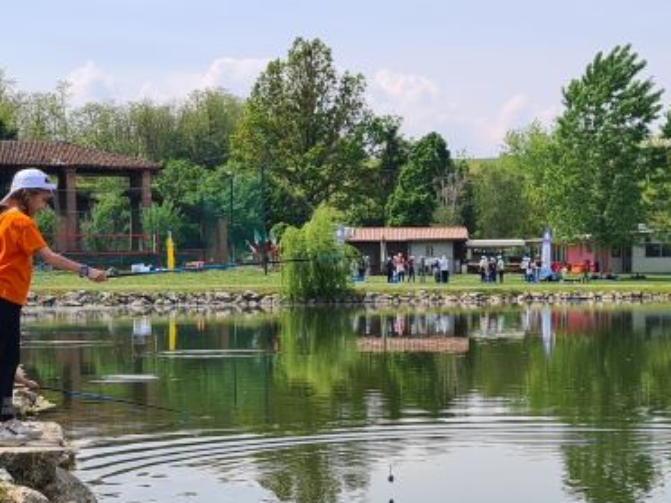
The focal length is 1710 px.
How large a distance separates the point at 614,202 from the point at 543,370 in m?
49.4

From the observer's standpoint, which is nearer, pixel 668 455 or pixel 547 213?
pixel 668 455

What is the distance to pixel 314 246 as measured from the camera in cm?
4980

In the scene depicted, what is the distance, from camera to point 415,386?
2197 cm

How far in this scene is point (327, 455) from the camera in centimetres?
1490

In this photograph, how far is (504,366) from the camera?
25464 millimetres

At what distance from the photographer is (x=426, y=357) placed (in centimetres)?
2766

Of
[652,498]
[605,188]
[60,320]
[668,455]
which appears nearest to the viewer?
[652,498]

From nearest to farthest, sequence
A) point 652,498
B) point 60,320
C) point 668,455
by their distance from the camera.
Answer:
point 652,498 < point 668,455 < point 60,320

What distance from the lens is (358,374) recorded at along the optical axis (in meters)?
24.4

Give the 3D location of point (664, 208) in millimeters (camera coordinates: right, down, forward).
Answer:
(14366, -1907, 74120)

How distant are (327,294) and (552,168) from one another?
28.8m

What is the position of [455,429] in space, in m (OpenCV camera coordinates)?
(1.18, 1.76, 16.72)

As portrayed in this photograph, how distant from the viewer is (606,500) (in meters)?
12.3

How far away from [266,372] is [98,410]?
19.0ft

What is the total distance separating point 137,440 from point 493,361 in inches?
449

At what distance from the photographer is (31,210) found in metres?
12.0

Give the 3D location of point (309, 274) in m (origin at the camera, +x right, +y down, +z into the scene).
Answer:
(-0.74, 0.70, 49.97)

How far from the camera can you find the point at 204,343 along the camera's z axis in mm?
33091

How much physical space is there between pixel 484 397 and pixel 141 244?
51.8 metres

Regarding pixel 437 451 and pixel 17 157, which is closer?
pixel 437 451

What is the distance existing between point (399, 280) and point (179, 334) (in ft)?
114
